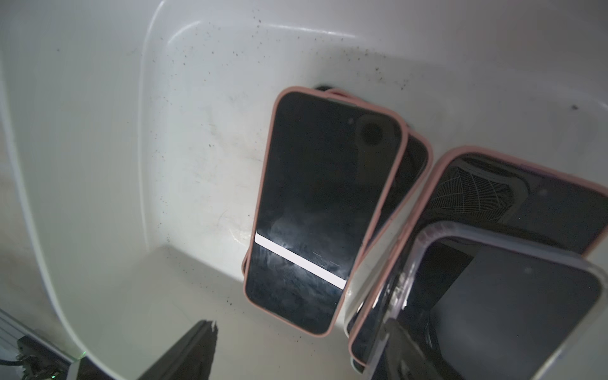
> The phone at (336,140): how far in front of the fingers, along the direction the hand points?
Roughly 52 mm ahead of the tips.
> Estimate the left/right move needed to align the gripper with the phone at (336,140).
Looks like 18 mm to the right.
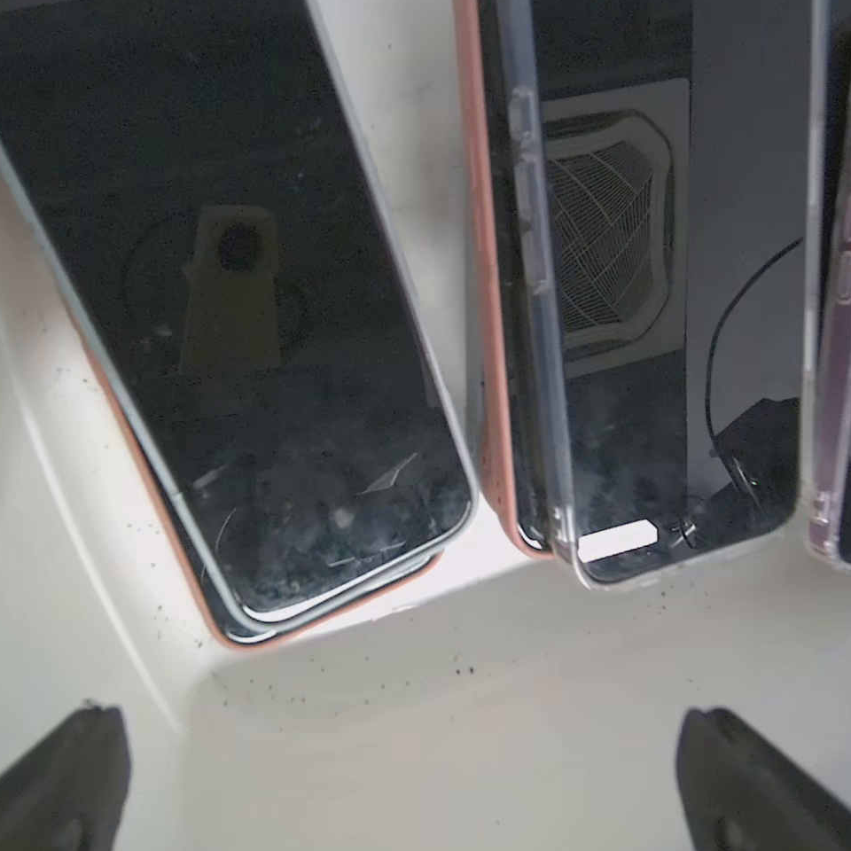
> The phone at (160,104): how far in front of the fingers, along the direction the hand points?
Roughly 71 mm ahead of the tips.
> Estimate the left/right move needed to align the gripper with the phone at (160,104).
Looks like 45 mm to the left.
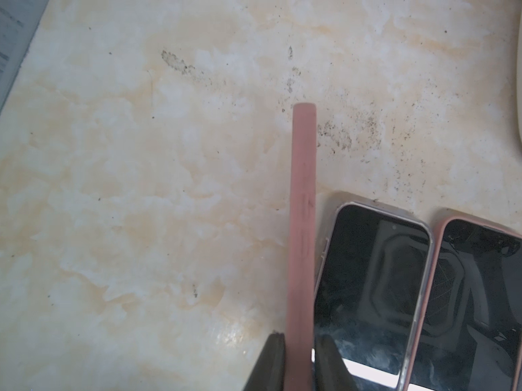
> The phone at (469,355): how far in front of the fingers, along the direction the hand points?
Roughly 33 mm ahead of the tips.
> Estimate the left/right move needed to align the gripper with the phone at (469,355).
Looks like 122 mm to the right.
